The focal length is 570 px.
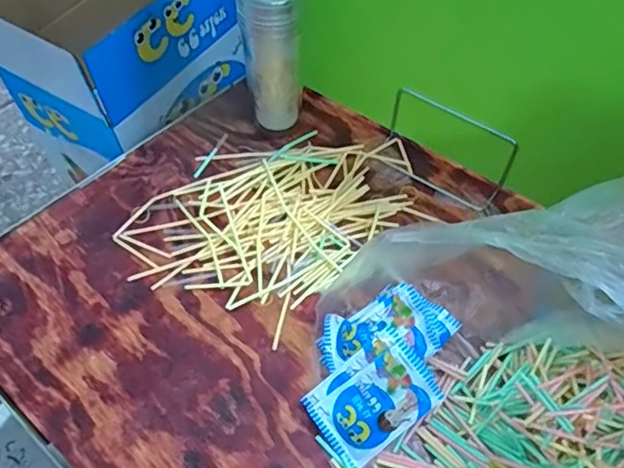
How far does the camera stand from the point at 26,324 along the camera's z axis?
0.56 m

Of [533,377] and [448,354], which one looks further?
[448,354]

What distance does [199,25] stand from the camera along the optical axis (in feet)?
2.48

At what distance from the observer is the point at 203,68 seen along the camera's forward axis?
811 millimetres

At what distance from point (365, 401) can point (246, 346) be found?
0.13 metres

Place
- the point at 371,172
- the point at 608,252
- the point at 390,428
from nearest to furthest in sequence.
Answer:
the point at 608,252 → the point at 390,428 → the point at 371,172

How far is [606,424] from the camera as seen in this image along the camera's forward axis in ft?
1.47

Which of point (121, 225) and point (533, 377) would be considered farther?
point (121, 225)

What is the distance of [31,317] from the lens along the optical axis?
1.862 ft

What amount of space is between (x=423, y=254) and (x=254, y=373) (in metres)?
0.20

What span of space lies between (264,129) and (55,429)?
0.40m

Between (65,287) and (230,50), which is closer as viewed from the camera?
(65,287)

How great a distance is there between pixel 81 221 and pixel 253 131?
225mm

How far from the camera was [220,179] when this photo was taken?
661mm

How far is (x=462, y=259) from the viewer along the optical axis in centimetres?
58.6

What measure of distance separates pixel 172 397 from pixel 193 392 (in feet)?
0.06

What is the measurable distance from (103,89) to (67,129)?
167mm

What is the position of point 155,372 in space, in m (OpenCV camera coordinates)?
(-0.147, 0.131, 0.538)

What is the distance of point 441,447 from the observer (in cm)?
48.6

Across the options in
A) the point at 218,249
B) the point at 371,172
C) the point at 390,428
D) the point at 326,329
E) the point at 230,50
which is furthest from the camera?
the point at 230,50

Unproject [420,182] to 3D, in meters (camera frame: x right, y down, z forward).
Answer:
(0.126, -0.059, 0.664)

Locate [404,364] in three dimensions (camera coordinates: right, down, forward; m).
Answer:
(0.082, 0.116, 0.497)

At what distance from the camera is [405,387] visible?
490mm
